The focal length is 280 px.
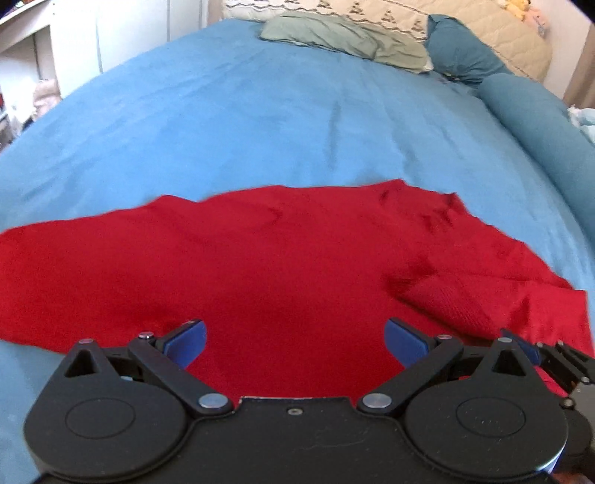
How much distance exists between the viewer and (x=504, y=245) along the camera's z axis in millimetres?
276

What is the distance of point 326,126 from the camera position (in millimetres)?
374

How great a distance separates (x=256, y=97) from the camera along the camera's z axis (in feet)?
1.348

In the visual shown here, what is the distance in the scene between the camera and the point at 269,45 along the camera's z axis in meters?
0.705

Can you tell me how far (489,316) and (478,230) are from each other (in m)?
0.121

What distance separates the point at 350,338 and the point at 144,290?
15.7 centimetres

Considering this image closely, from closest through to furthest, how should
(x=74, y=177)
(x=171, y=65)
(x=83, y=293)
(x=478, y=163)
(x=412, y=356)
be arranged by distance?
(x=412, y=356), (x=83, y=293), (x=74, y=177), (x=478, y=163), (x=171, y=65)

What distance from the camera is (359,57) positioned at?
793mm

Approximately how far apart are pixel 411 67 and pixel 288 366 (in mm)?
1069

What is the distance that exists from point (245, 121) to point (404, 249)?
0.274m

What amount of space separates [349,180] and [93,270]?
0.906 feet

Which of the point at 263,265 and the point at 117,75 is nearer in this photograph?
the point at 263,265

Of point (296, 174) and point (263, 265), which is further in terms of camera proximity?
point (296, 174)

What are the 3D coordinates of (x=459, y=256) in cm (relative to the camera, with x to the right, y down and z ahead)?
(17.2, -0.2, 25.3)

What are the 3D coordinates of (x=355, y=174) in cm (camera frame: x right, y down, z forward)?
(7.2, -9.9, 31.0)

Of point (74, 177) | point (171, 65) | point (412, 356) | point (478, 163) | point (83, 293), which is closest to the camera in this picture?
point (412, 356)

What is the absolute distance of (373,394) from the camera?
63 mm

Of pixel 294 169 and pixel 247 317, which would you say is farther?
pixel 294 169

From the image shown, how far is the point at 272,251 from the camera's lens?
0.224m

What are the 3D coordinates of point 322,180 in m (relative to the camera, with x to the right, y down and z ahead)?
(0.031, -0.085, 0.294)

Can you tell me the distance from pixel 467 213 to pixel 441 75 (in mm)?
1026

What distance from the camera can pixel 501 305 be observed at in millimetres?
220

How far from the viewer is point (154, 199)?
0.242 metres
